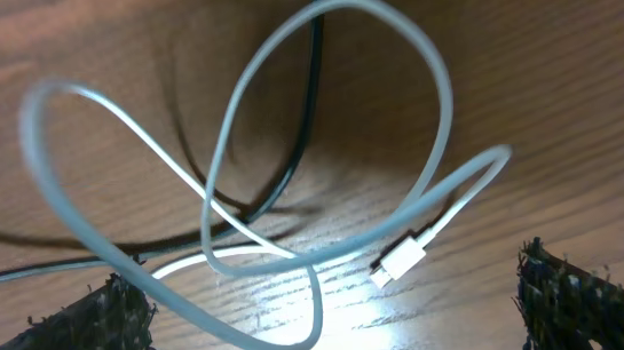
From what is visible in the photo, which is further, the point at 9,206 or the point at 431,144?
the point at 9,206

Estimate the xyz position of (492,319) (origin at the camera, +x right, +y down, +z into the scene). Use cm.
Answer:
(7.6, 6.1, 15.5)

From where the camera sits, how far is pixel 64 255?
0.17 meters

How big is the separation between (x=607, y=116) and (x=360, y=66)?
0.10 meters

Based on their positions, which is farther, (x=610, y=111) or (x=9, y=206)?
(x=9, y=206)

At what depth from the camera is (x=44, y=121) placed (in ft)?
0.54

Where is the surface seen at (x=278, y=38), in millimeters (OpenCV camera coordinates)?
(-13, -56, 150)

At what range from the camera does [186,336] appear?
17.0 centimetres

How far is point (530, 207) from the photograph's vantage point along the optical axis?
148 millimetres

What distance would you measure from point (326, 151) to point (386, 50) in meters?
0.05

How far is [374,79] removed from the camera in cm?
14.8

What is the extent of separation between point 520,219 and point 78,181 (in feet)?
0.62

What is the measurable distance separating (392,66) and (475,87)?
3.4 centimetres

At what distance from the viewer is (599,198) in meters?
0.14

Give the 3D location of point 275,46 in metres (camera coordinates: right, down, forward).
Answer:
(-0.015, -0.053, 0.151)

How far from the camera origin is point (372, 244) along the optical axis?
156 mm

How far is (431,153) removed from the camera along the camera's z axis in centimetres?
14.9

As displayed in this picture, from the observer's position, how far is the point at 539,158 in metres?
0.14

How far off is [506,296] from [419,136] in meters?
0.08
